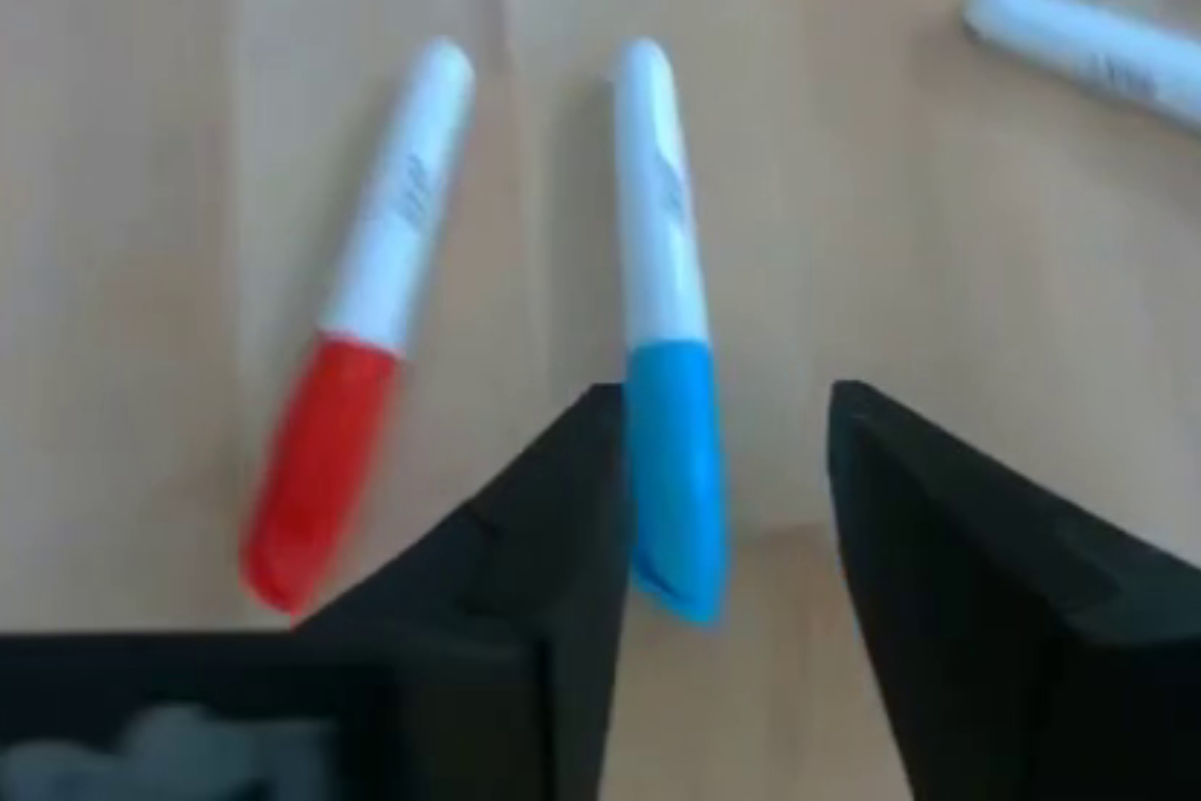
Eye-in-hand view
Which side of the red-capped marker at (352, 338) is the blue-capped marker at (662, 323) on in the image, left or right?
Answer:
right
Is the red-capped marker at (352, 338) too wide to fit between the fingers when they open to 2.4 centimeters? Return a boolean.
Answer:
False
